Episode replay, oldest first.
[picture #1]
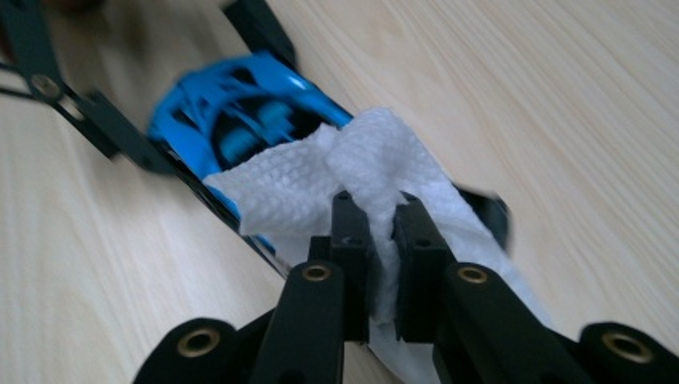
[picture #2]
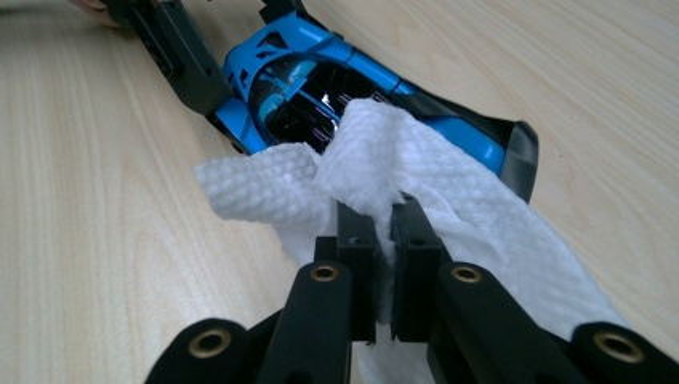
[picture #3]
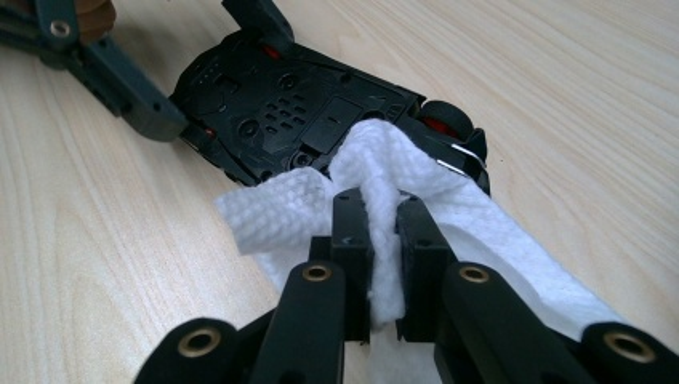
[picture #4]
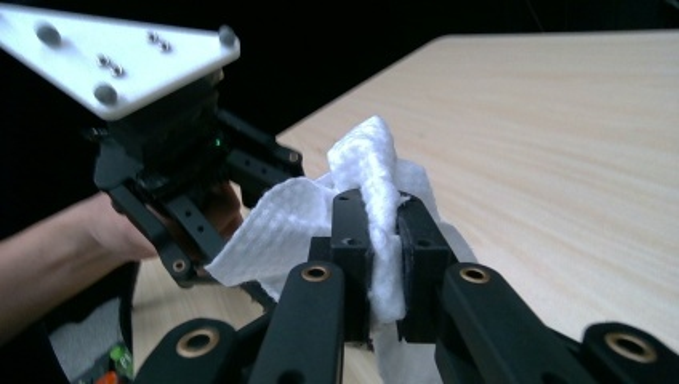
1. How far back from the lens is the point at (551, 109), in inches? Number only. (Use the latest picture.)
13.2
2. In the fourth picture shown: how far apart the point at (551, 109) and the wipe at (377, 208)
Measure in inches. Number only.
12.7
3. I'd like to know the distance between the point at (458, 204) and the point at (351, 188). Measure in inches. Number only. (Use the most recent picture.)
7.8
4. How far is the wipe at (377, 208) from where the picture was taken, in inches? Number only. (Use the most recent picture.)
3.7
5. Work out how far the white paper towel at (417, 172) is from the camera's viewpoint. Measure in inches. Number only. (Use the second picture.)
4.3
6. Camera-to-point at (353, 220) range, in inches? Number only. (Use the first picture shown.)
3.2
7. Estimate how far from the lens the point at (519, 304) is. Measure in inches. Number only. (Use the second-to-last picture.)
2.3
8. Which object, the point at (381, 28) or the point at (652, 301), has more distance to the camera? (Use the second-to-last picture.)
point at (381, 28)
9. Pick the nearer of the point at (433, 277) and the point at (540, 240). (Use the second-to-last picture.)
point at (433, 277)
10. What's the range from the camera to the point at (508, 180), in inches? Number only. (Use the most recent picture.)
11.1
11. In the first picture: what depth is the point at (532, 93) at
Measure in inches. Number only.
7.4
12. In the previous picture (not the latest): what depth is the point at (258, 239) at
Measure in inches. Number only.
3.8
